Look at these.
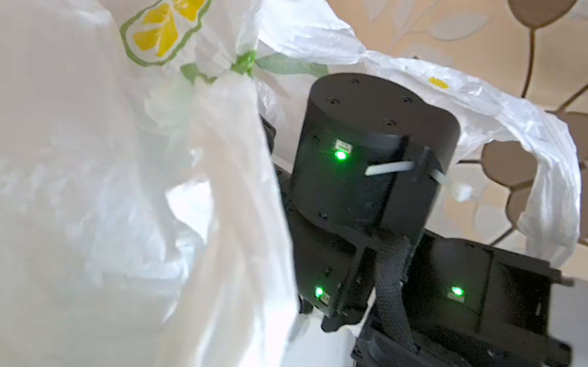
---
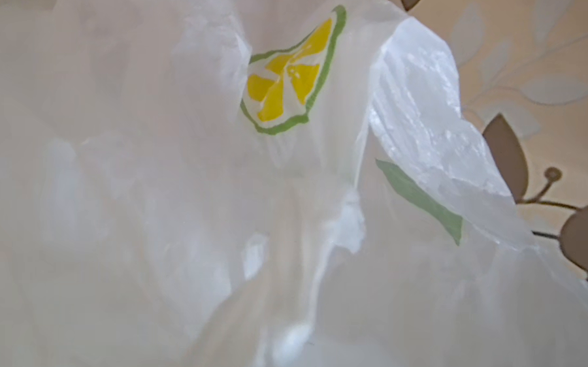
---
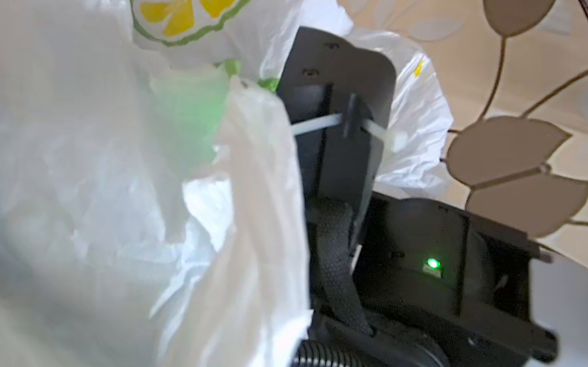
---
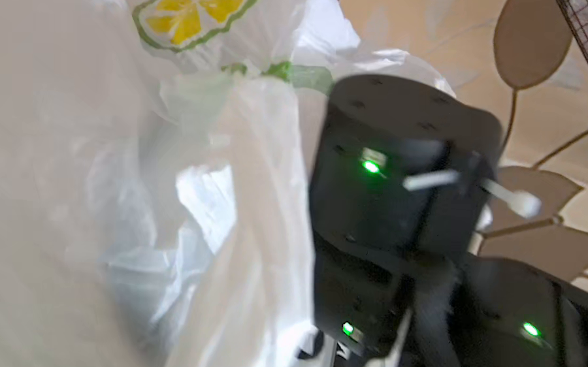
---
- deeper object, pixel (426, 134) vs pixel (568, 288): pixel (568, 288)
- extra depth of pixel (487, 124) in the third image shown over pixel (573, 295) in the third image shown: 0.427m
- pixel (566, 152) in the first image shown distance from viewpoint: 0.284m
